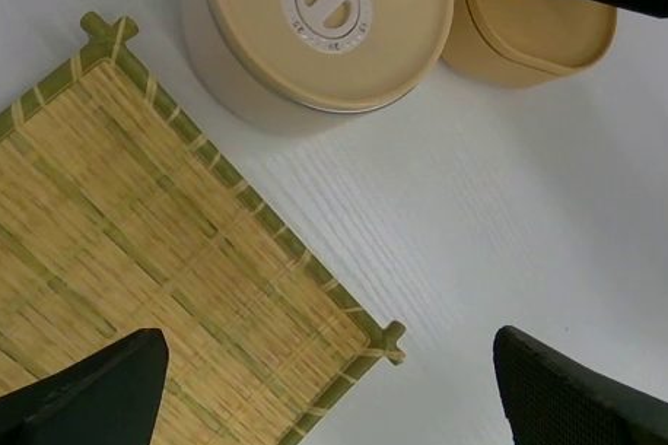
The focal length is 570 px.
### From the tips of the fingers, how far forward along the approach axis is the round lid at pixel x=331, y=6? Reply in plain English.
The approach-axis offset between the TCP and the round lid at pixel x=331, y=6 is 161 millimetres.

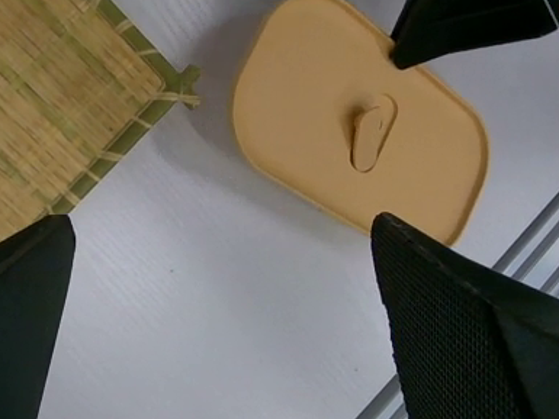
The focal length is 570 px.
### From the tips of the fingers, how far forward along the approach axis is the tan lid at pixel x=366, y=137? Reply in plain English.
The approach-axis offset between the TCP and the tan lid at pixel x=366, y=137 is 125 millimetres.

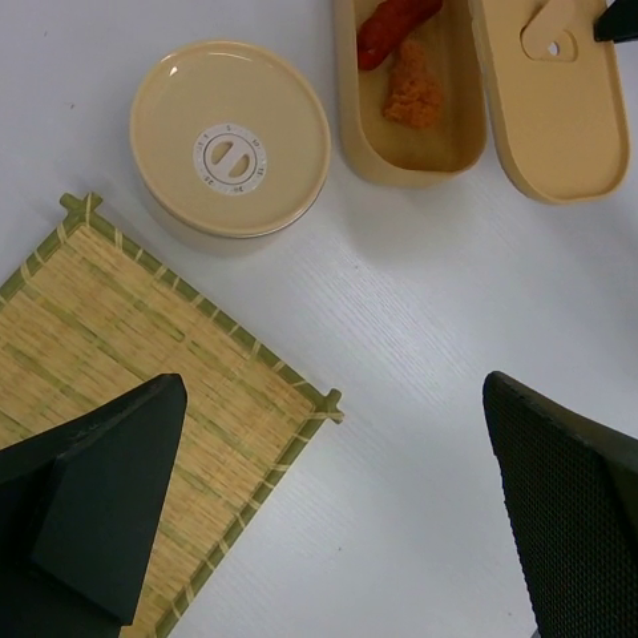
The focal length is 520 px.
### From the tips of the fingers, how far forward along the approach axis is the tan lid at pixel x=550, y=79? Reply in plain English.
The approach-axis offset between the TCP and the tan lid at pixel x=550, y=79 is 219 millimetres.

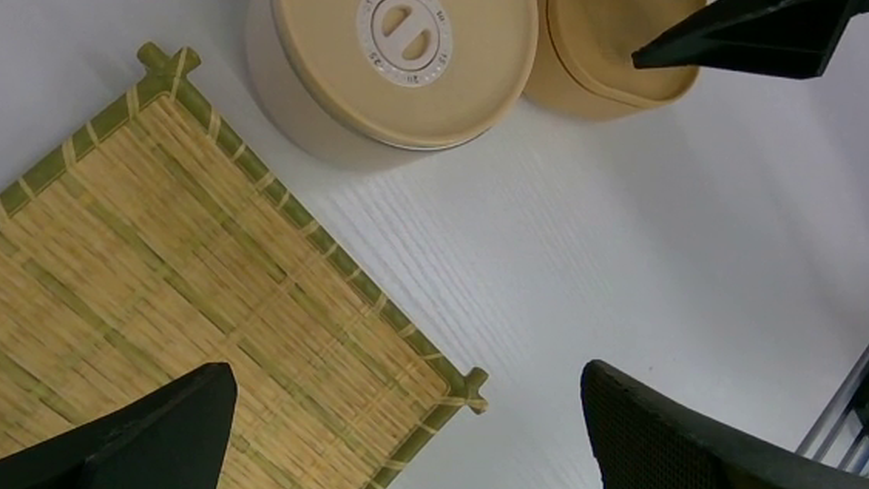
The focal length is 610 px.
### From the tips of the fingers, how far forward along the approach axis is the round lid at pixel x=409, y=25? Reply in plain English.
The approach-axis offset between the TCP and the round lid at pixel x=409, y=25 is 157 millimetres.

